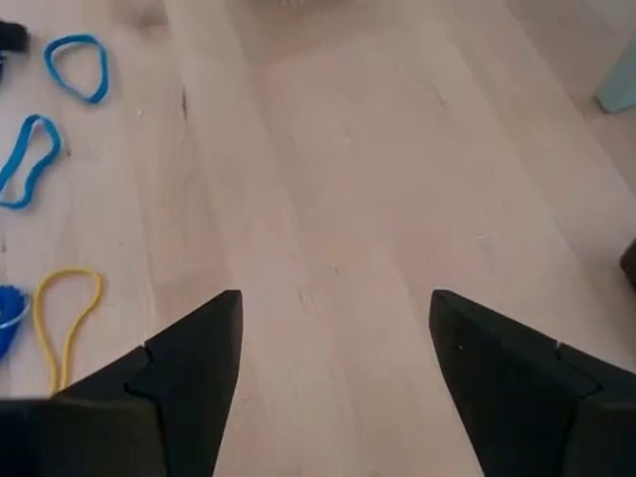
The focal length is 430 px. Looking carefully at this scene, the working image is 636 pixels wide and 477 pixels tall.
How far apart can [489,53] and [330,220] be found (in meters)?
0.161

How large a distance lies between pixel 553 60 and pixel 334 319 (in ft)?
0.734

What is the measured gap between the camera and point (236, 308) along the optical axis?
0.096m

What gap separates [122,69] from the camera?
1.045 feet

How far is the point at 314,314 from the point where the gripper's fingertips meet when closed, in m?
0.137

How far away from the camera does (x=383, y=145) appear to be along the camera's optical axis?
277 mm

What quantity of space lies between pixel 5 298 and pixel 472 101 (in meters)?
0.317

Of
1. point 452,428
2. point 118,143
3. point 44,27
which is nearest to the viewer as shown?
point 452,428

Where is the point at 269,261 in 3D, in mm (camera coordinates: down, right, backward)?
(14, -29, -257)

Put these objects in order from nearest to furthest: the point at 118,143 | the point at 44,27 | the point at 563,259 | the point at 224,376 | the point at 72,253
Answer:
the point at 224,376 → the point at 563,259 → the point at 72,253 → the point at 118,143 → the point at 44,27

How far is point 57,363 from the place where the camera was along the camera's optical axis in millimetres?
246

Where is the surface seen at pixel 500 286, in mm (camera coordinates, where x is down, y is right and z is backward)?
(26, 100, -240)

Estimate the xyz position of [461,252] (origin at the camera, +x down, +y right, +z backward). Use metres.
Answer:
(0.008, 0.082, -0.249)

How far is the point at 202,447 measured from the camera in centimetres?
7.5

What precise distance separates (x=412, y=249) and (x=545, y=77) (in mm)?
149

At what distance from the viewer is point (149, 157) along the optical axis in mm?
289

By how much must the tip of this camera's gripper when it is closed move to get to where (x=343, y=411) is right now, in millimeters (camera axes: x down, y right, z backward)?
(72, 7, -116)

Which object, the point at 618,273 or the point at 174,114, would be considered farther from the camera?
the point at 174,114

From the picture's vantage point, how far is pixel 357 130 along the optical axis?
0.282 m

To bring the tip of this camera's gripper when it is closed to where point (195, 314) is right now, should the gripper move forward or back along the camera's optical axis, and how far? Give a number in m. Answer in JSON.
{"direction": "back", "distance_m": 0.022}

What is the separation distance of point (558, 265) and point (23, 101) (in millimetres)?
384

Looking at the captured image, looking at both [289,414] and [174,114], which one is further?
[174,114]

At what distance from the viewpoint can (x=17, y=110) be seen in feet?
1.031

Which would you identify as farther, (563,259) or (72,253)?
(72,253)

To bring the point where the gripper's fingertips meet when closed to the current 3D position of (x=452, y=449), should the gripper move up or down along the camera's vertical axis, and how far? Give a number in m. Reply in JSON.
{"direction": "down", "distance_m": 0.086}

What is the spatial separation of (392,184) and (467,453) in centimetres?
15.1

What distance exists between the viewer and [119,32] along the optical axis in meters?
0.332
